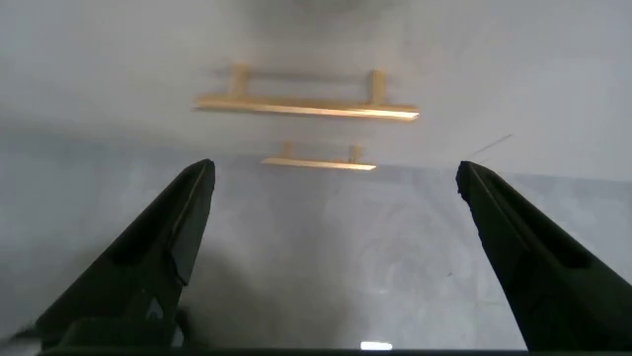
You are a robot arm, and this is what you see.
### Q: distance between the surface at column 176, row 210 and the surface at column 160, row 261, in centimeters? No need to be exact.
2 cm.

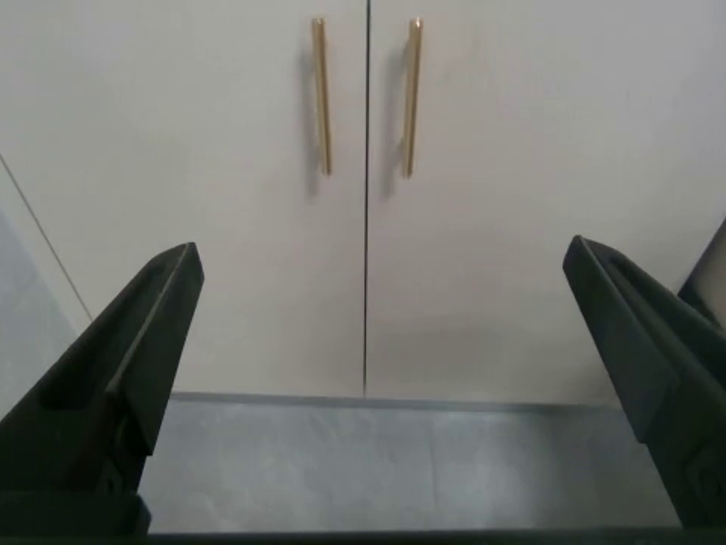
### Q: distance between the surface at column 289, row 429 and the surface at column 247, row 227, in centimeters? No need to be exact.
43 cm.

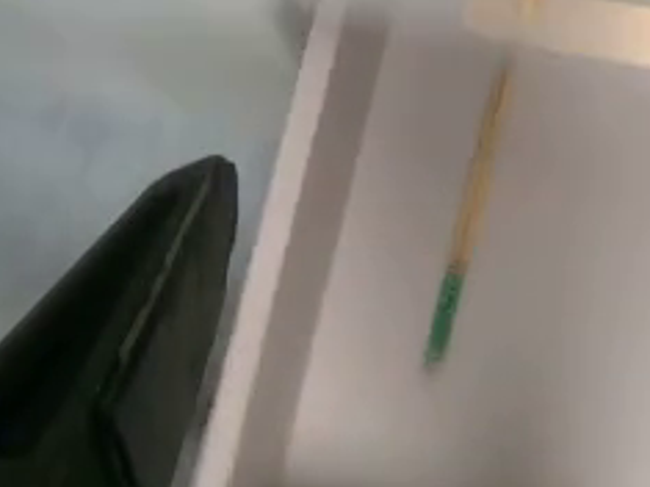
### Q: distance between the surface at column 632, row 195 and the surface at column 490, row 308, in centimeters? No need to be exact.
13 cm.

